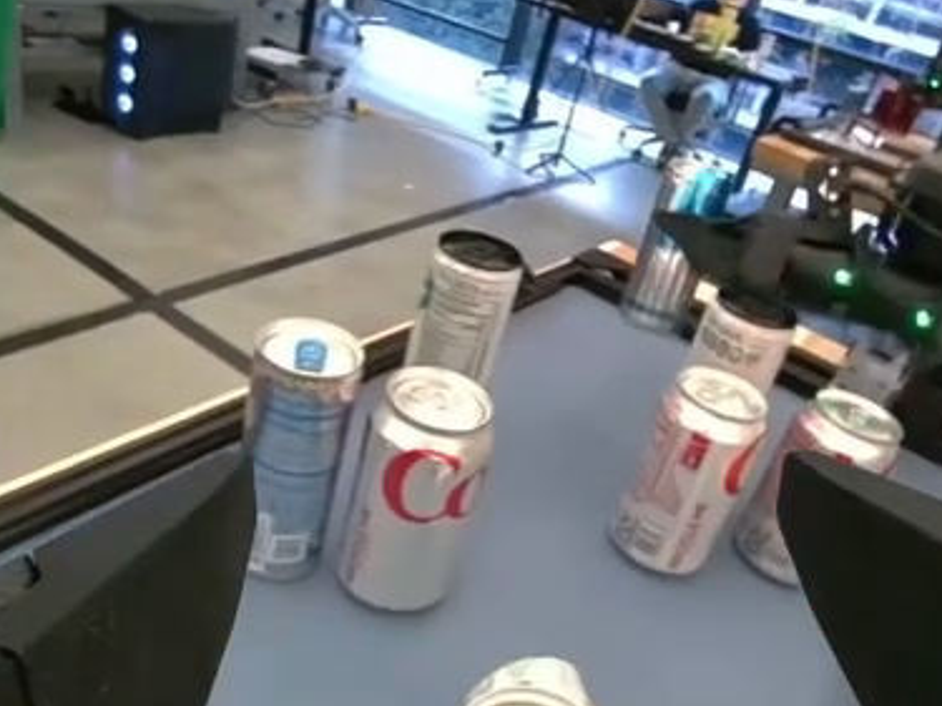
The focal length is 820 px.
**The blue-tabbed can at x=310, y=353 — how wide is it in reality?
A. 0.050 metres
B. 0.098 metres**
A

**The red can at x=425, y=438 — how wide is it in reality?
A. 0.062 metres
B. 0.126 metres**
A

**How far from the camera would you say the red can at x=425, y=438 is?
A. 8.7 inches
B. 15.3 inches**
B

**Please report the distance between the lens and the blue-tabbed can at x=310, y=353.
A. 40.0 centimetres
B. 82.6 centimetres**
A

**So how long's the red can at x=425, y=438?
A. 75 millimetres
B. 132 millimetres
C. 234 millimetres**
B

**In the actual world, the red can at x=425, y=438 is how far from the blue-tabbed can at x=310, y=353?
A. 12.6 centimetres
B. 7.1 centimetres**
B

